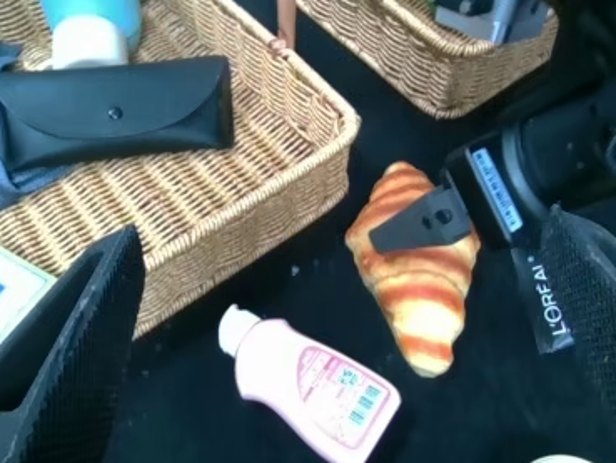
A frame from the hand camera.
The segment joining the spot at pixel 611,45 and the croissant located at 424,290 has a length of 0.16m.
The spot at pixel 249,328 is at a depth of 0.32m.
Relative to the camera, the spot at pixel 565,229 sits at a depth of 0.11m.
